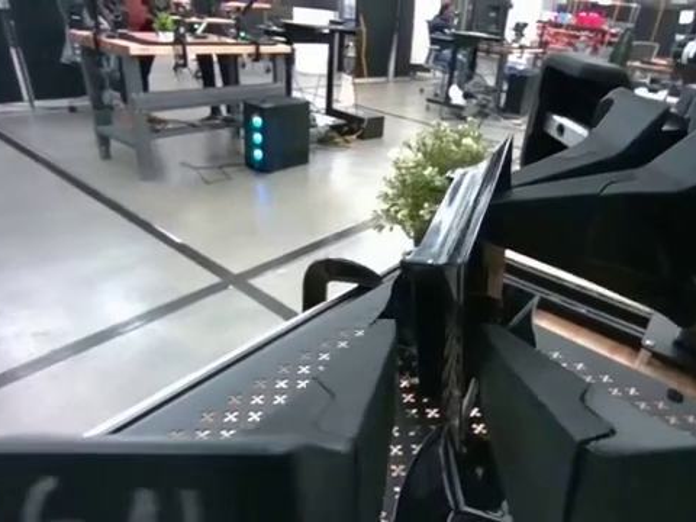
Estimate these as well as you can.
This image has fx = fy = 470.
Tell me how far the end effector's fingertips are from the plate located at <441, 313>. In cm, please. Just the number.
1.3
